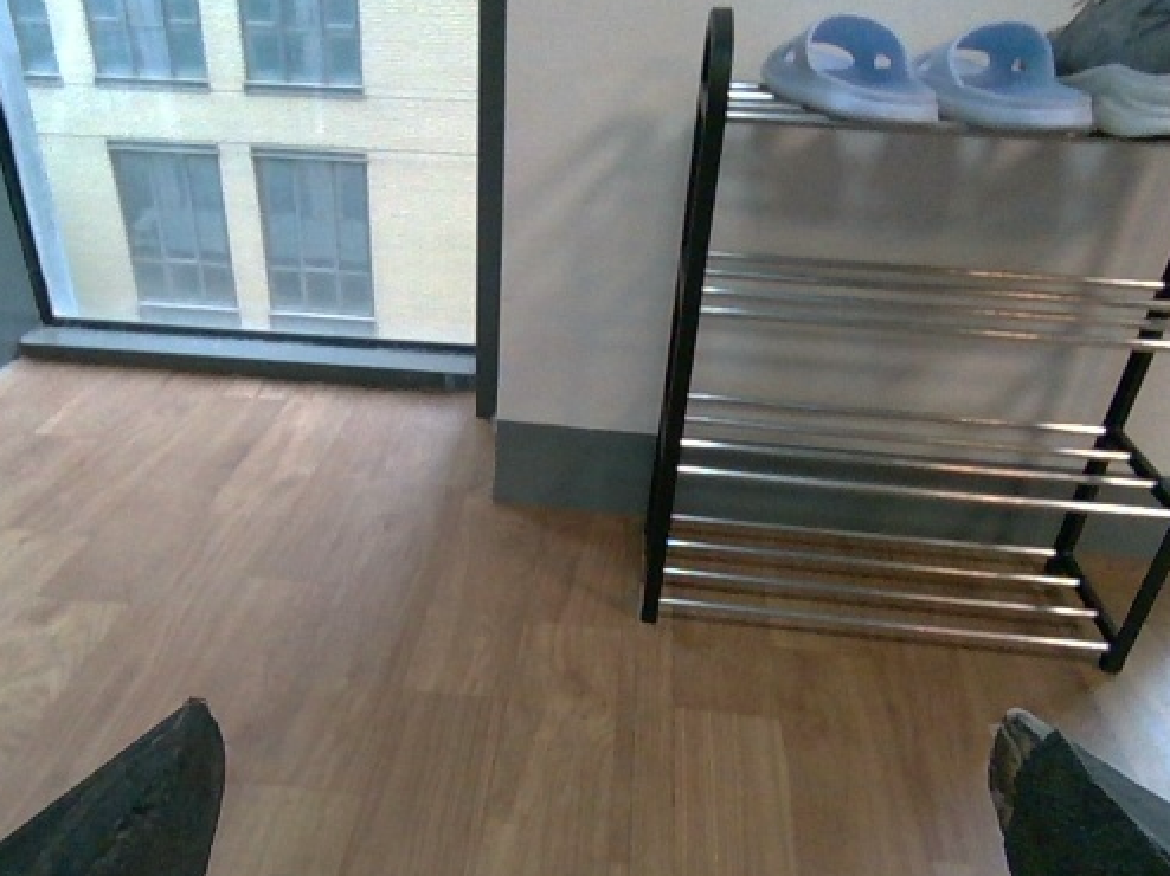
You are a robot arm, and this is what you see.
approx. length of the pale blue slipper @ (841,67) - 5 in
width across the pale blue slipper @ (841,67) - 3 in
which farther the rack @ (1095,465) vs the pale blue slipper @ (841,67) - the rack
